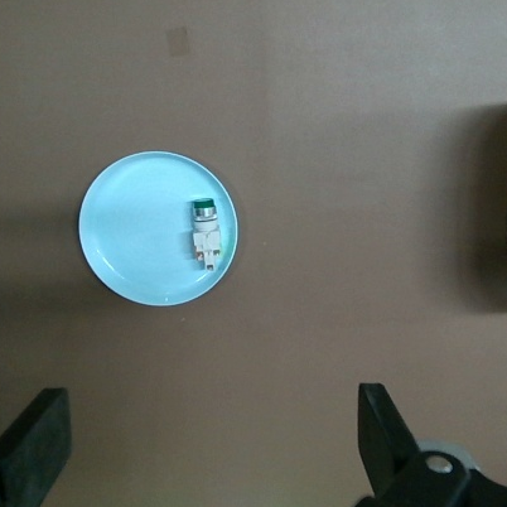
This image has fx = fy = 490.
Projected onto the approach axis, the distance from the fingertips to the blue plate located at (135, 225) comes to 16.4 in.
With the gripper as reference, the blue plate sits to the left.
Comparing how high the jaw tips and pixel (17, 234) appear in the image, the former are lower.
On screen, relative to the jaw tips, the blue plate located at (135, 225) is higher.
